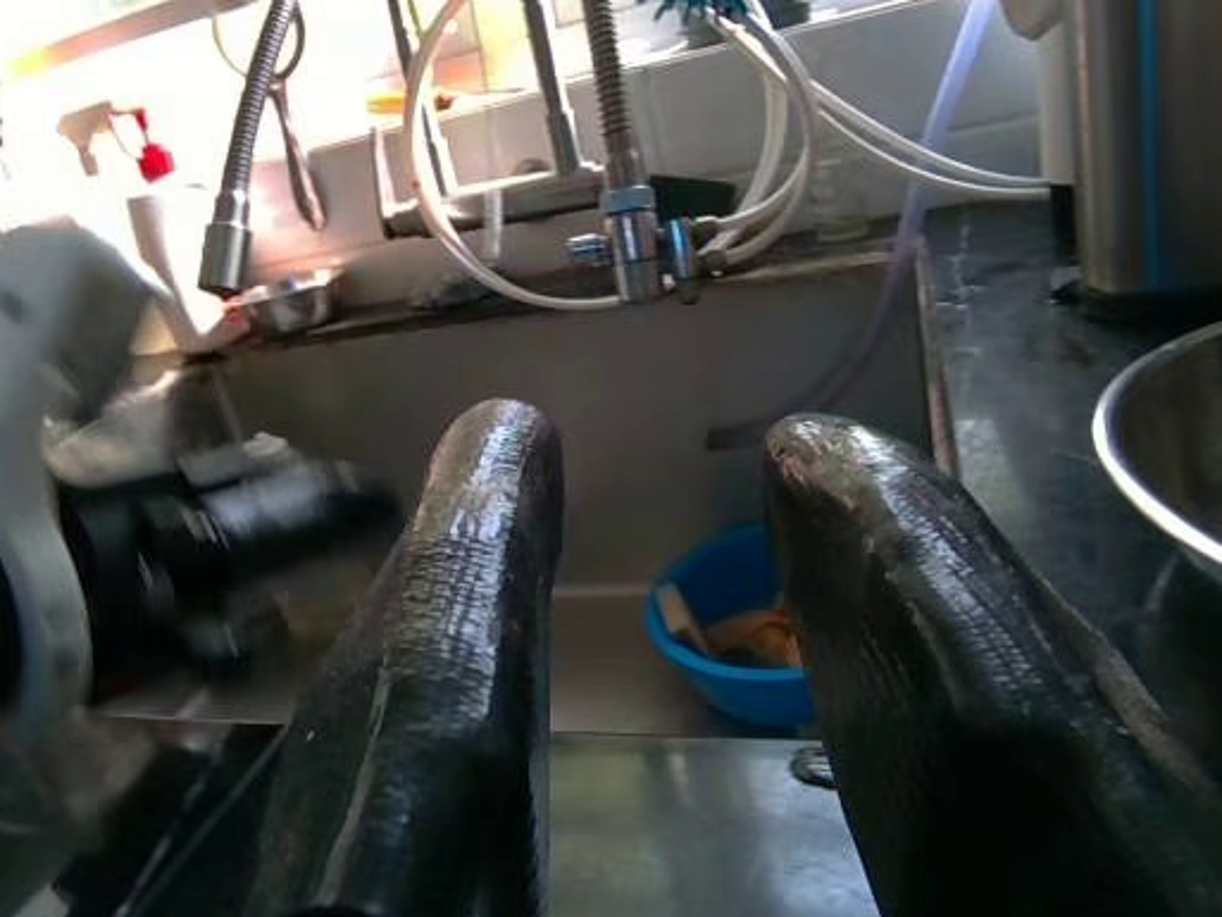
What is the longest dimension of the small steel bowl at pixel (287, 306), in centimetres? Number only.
7.3
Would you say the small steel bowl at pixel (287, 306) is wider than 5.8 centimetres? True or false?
False
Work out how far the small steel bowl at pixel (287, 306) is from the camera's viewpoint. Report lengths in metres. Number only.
0.711
